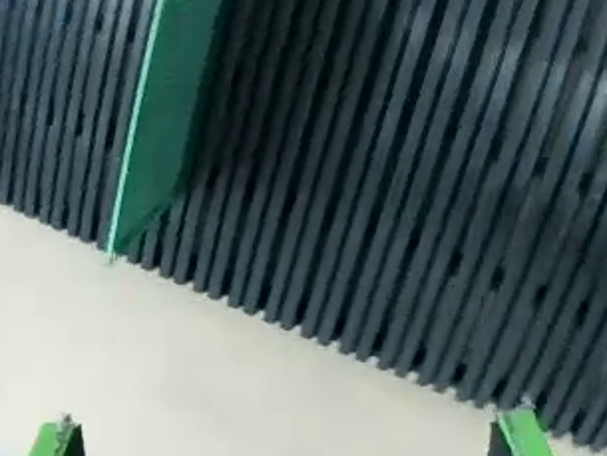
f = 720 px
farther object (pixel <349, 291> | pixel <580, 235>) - pixel <349, 291>
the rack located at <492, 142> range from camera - 23 centimetres
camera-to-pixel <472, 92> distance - 23 centimetres
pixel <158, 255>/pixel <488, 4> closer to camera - pixel <488, 4>
